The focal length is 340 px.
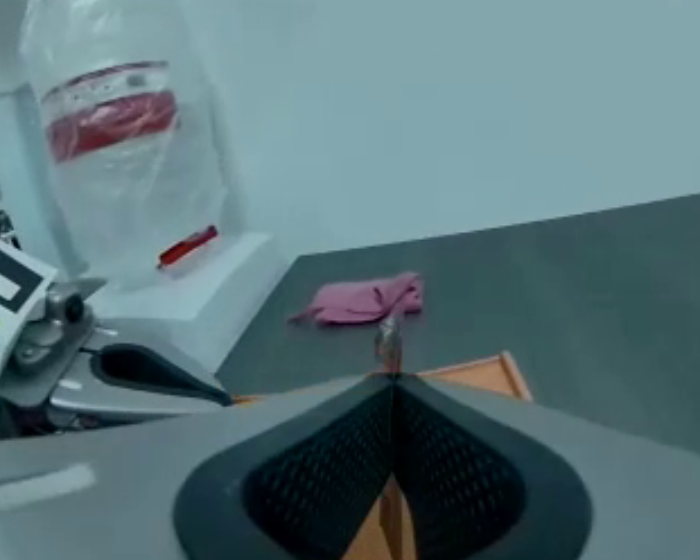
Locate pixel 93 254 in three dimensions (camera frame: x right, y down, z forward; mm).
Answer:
(-372, -24, 449)

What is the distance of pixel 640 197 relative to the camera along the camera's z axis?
523 mm

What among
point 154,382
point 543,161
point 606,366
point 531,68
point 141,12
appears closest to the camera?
point 154,382

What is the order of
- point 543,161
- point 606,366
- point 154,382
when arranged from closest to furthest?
1. point 154,382
2. point 606,366
3. point 543,161

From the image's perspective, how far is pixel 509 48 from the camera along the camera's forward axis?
0.450m

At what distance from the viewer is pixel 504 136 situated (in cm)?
53.1

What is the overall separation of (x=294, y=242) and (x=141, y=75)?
1.403ft

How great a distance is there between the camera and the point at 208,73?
1.866 feet

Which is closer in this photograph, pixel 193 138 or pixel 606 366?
pixel 606 366

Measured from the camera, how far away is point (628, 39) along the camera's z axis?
1.256 ft

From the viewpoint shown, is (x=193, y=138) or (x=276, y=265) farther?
(x=276, y=265)

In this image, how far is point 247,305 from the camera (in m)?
0.542

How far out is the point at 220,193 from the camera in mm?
536

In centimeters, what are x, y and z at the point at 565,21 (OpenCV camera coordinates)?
(36.0, -43.0, 40.1)

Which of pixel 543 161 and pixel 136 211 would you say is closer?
pixel 136 211

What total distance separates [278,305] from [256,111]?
363 millimetres

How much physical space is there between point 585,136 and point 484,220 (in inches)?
9.97

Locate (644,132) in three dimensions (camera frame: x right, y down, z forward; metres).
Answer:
(0.552, -0.260, 0.458)

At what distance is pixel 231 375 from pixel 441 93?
54.4 centimetres

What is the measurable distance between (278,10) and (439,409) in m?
0.661

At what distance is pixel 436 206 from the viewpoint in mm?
625

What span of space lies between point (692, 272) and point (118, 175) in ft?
2.546

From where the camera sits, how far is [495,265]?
50.5 cm
